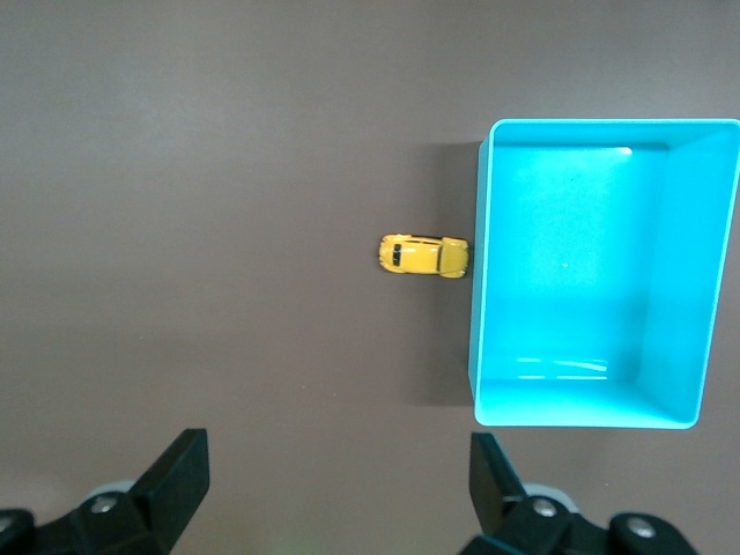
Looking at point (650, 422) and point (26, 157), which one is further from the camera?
point (26, 157)

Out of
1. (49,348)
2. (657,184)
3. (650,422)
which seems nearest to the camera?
(650,422)

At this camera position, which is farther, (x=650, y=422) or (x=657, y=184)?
(x=657, y=184)

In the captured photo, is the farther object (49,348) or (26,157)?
(49,348)

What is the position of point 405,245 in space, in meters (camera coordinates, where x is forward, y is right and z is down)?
(0.530, 0.038, -0.040)

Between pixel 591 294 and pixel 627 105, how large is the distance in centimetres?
22.4

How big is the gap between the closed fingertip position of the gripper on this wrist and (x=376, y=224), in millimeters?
407

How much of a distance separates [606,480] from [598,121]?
0.473 metres

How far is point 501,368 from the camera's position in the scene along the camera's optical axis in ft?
1.907

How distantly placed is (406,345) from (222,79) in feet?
1.287

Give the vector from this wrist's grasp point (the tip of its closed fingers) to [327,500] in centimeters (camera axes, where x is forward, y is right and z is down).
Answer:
(46.3, -5.2, 25.1)

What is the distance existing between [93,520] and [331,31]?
53.0 centimetres

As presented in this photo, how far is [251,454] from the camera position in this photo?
0.617 metres

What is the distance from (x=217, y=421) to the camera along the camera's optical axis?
0.609 meters

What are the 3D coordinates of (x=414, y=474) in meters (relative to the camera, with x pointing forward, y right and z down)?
(0.614, 0.057, 0.269)

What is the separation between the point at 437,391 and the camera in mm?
589

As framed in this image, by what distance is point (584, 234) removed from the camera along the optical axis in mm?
542

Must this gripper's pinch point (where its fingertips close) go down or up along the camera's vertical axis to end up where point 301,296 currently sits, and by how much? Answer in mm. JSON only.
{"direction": "up", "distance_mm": 38}

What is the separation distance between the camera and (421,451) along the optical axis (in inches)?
23.87

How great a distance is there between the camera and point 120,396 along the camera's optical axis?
0.606 metres

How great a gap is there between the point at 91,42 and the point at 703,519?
0.996 m

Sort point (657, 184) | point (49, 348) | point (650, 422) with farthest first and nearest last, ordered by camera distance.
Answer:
1. point (49, 348)
2. point (657, 184)
3. point (650, 422)

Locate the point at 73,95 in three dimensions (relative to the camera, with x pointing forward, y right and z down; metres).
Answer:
(0.532, -0.359, -0.221)

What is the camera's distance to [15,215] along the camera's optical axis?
563 millimetres

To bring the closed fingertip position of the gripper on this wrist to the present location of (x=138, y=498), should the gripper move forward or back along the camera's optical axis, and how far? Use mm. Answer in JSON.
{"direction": "back", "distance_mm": 51}

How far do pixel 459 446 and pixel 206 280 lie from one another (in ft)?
1.315

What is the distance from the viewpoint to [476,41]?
50.4 centimetres
